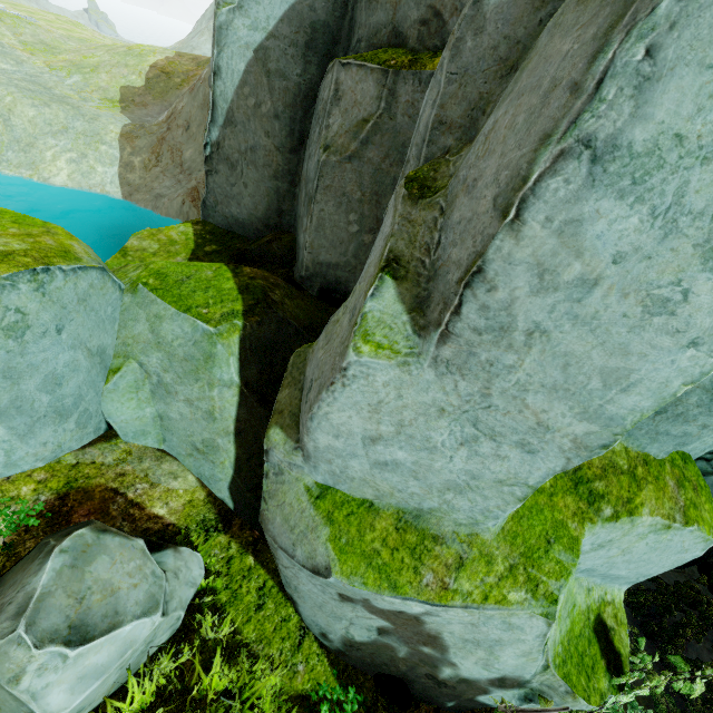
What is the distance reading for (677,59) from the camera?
1470 mm

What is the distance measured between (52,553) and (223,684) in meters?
1.77

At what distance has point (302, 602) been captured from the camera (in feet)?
12.4

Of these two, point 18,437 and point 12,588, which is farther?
point 18,437

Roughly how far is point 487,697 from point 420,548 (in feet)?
6.62

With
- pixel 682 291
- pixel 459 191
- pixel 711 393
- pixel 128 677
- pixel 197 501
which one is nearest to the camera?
pixel 682 291

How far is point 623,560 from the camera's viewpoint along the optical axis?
11.9ft

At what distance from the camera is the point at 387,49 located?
4.97 m

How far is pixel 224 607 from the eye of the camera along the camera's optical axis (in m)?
3.70

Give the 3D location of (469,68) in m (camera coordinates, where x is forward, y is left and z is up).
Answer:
(2.53, -0.80, 2.04)

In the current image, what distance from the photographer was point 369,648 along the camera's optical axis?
3.63 meters

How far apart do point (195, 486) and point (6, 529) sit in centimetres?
179

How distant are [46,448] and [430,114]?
4981 millimetres

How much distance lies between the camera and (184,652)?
2977 millimetres

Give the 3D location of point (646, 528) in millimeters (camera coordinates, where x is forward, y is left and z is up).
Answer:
(3400, -2768, -1642)

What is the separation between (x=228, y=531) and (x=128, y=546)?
5.33 ft

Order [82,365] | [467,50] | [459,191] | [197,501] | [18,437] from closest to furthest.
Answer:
[459,191] < [467,50] < [18,437] < [82,365] < [197,501]

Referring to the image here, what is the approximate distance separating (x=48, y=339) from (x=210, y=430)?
1942 millimetres

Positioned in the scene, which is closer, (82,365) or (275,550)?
(275,550)

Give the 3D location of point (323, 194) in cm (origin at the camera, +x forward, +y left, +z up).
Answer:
(567, 52, 258)

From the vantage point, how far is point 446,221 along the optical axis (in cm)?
242

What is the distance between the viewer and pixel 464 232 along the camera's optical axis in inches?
86.8

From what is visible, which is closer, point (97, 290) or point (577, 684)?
point (577, 684)
